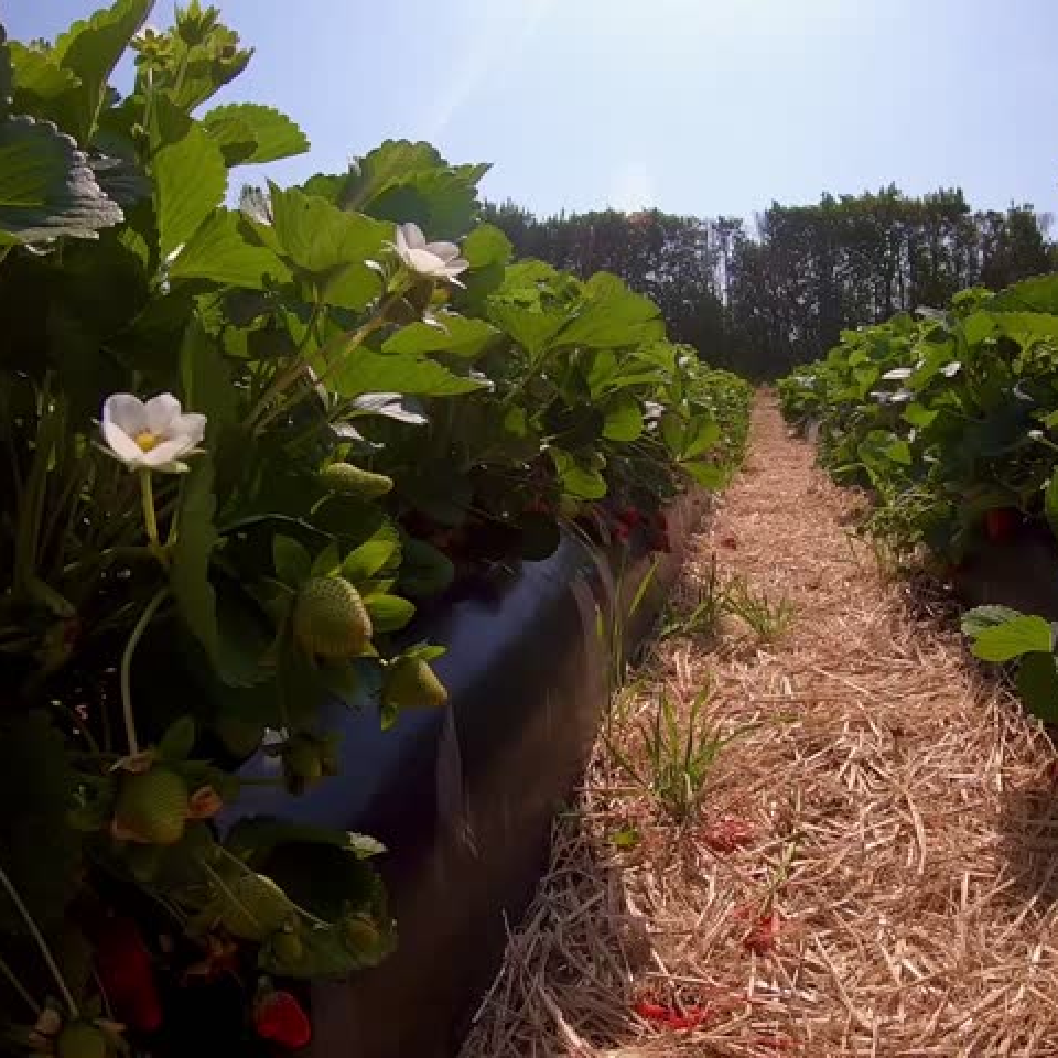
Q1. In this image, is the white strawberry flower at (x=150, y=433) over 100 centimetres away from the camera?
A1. No

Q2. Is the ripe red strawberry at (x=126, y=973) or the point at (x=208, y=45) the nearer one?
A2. ripe red strawberry at (x=126, y=973)

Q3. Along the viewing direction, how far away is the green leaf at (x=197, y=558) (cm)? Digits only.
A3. 45.0

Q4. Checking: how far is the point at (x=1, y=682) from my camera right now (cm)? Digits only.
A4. 51.3

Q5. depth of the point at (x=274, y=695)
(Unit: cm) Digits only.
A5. 51.0

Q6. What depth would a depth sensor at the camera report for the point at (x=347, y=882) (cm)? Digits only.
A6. 53.4

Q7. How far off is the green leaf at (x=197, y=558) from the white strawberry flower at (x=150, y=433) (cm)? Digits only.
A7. 3.9

